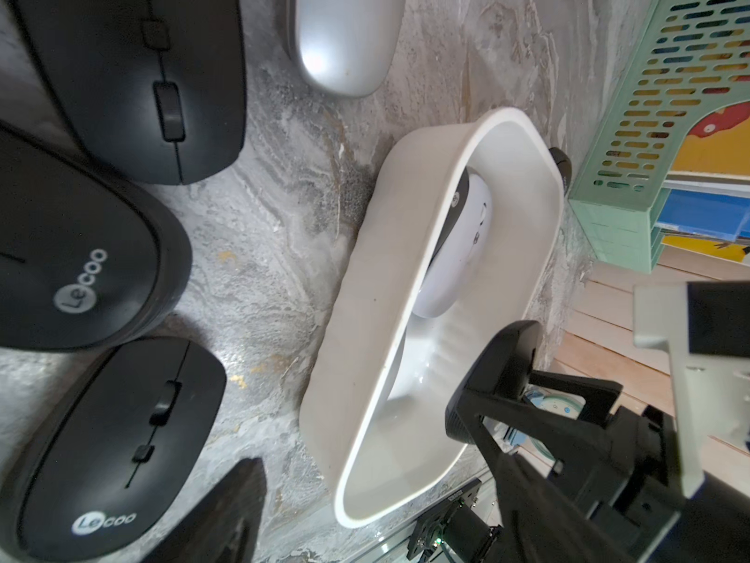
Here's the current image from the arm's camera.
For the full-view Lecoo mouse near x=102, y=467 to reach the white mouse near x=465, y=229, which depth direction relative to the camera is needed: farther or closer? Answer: Farther
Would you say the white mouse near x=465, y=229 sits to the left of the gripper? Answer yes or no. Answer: No
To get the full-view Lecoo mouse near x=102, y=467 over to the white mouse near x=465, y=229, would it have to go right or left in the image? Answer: Right
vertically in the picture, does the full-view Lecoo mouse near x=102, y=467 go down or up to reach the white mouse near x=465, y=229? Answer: Up
